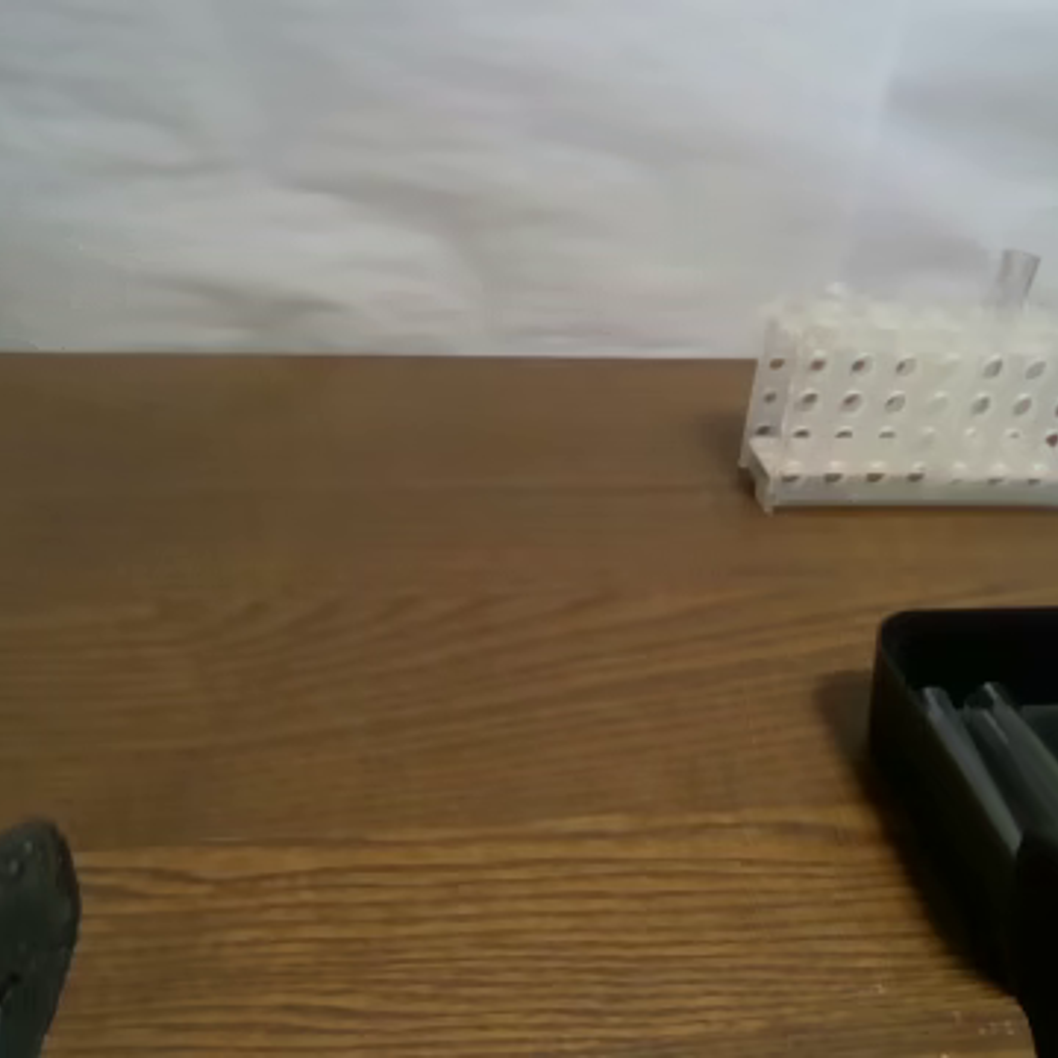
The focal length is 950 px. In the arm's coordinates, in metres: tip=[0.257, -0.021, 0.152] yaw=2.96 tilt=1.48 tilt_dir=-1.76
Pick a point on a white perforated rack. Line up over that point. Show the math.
White perforated rack: at (927, 407)
Where the gripper would land: below the image
Gap right in the image ≈ 0.186 m
Gap up in the image ≈ 0.366 m
Image right, in the arm's axes = (cos(yaw), sin(yaw)) = (cos(2.96), sin(2.96)) = (-0.984, 0.181)
Image up, in the arm's axes = (-sin(yaw), cos(yaw)) = (-0.181, -0.984)
Move = gap right × image right + gap up × image up = 0.186 × (-0.984, 0.181) + 0.366 × (-0.181, -0.984) = (-0.249, -0.326) m
New position = tip + move = (0.257, -0.021) + (-0.249, -0.326) = (0.008, -0.347) m
Distance to move = √((-0.249)² + (-0.326)²) = 0.410 m
Lined up to begin with (within 0.02 m)? 0.410 ≥ 0.02, so no
